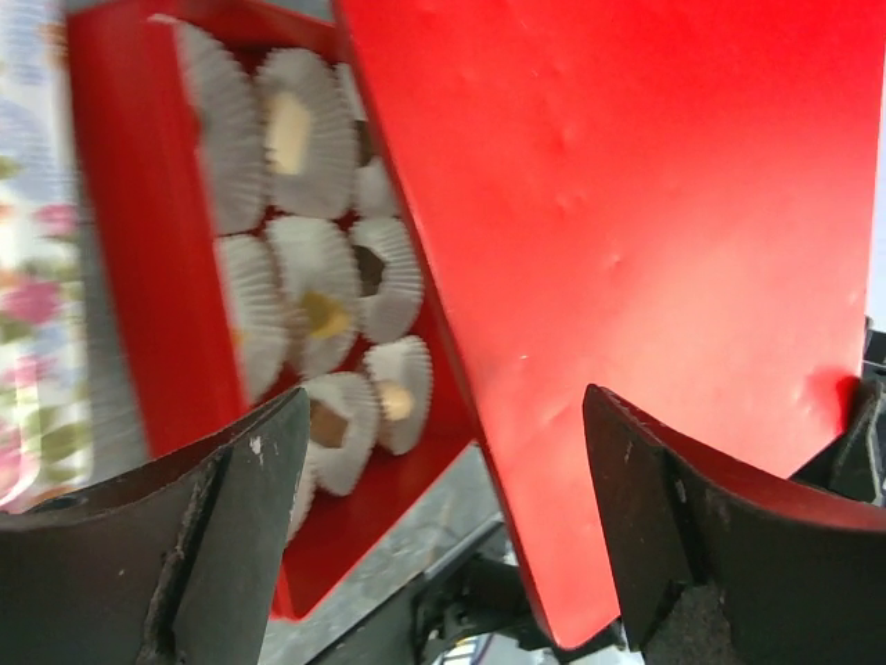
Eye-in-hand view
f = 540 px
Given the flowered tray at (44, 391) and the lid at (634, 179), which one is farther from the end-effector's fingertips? flowered tray
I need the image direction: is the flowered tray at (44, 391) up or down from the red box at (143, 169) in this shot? down
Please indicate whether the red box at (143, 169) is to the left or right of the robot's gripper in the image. left
